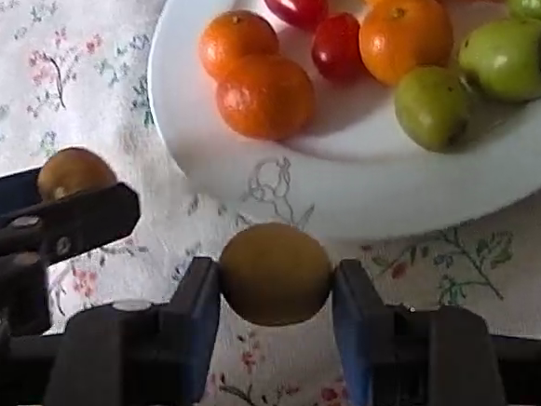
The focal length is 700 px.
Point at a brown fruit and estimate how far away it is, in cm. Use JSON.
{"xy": [273, 269], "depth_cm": 13.6}
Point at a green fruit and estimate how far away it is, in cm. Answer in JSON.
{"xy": [511, 60], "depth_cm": 19.8}
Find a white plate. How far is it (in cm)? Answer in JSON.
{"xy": [351, 177], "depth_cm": 21.7}
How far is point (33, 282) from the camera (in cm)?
14.9
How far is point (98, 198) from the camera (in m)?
0.192
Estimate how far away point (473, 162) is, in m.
0.202
